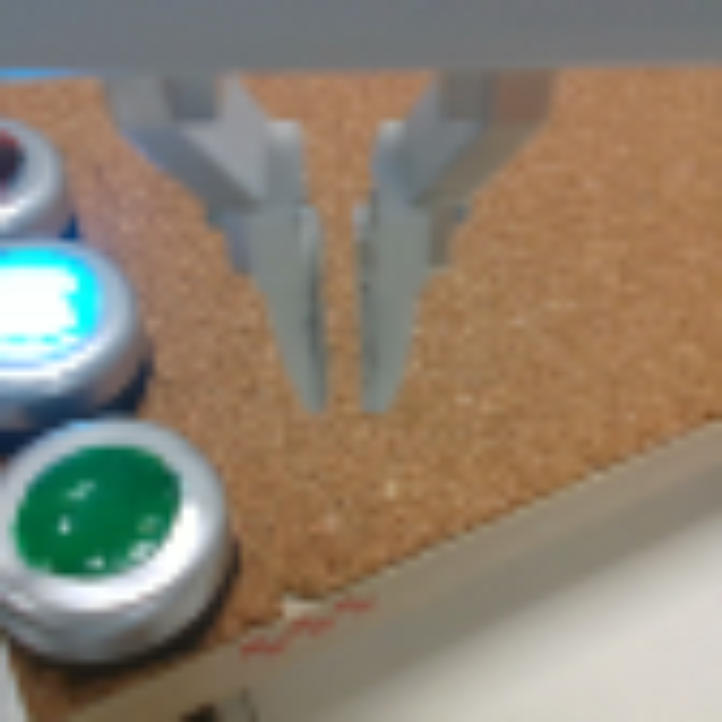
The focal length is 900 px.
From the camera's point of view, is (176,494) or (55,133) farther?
(55,133)

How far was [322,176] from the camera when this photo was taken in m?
0.392

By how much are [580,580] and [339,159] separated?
0.701ft

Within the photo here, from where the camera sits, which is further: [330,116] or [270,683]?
[330,116]

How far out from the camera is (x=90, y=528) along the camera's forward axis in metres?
0.240

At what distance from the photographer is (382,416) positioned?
31.7cm

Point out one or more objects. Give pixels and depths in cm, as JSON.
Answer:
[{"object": "dark green button", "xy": [107, 528], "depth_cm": 24.0}, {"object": "grey button", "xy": [21, 184], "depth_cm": 31.7}]

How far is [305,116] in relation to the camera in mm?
417

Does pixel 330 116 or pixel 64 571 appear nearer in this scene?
pixel 64 571

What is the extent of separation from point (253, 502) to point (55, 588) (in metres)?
0.073

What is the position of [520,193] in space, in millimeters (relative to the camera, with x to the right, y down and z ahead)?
(66, -74, 397)

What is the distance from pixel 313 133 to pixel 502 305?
125 millimetres

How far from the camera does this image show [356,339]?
337 millimetres

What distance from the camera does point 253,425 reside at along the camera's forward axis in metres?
0.310

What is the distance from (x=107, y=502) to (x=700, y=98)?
0.354m

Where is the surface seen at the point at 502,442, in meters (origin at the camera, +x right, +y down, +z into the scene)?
(0.046, 0.028, 0.314)

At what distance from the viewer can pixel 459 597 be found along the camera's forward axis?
389 millimetres

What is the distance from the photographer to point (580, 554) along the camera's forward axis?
406 millimetres
